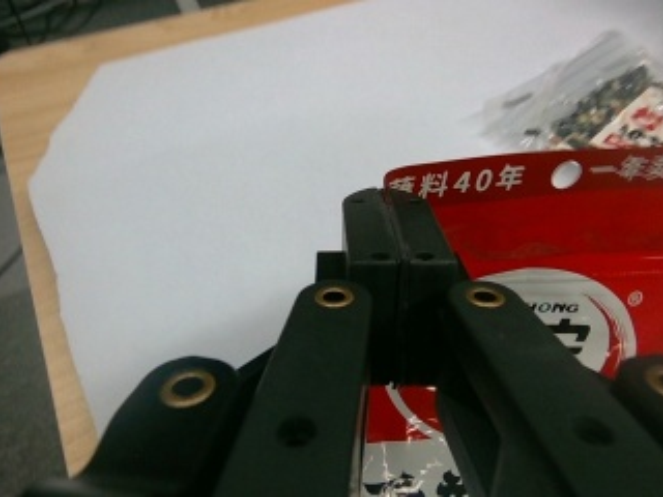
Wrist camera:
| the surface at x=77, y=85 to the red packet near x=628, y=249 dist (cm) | 39.4 |
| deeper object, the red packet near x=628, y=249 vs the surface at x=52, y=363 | surface at x=52, y=363 |
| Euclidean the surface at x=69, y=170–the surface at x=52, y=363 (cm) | 13.1 |
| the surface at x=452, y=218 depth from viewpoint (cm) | 13.0 |
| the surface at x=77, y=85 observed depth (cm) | 36.4 |
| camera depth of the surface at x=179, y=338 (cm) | 24.2 |
